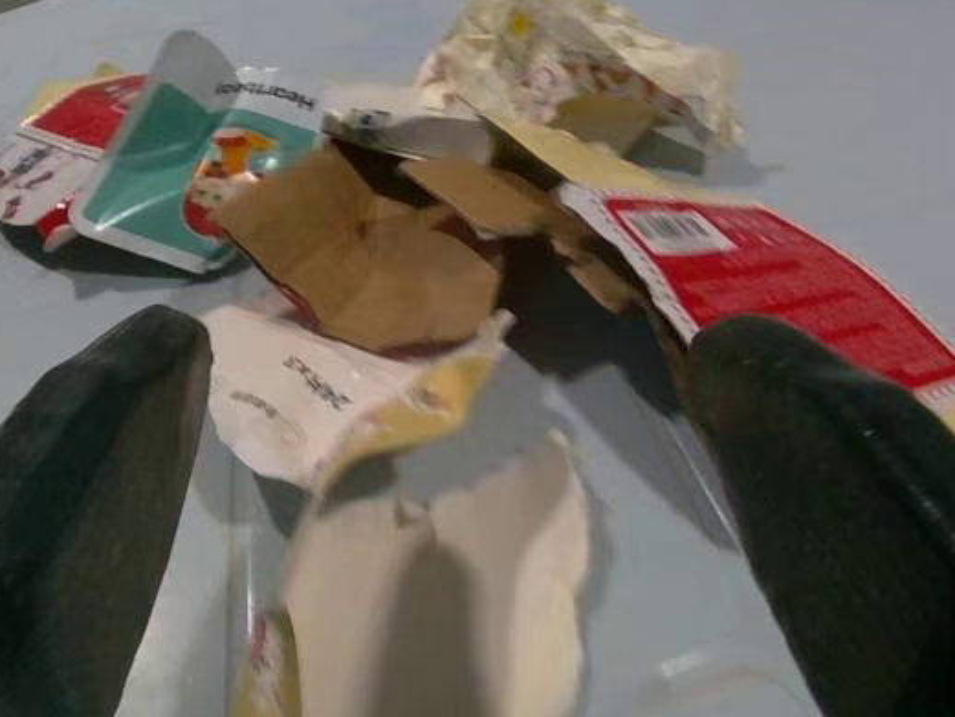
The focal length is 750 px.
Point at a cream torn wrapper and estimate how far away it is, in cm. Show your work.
Location: (437, 626)
Endpoints: (285, 589), (580, 589)
Size in pixels = 580 - 285 = 295 px
Actual size ≈ 6.4 cm
Distance from the camera = focal length × actual size / size in pixels = 750 × 6.4 / 295 = 16.3 cm
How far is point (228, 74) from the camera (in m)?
0.281
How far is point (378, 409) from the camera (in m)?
0.165
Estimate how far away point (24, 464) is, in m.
0.063
